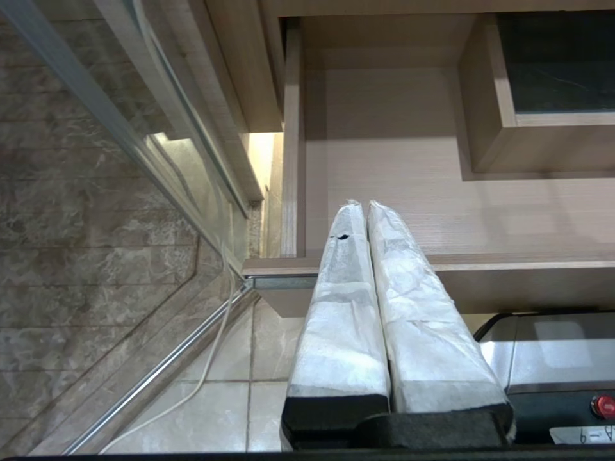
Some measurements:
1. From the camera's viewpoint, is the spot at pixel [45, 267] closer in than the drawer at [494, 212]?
No
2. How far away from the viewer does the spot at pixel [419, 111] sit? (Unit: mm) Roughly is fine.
607
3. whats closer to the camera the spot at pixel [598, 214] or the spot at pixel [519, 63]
spot at pixel [598, 214]
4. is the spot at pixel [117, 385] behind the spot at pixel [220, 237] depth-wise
Yes
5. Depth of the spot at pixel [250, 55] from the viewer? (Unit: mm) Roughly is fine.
518
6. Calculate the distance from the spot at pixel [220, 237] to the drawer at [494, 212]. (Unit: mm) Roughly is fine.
384
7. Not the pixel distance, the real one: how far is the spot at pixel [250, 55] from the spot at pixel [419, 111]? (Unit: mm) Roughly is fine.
259
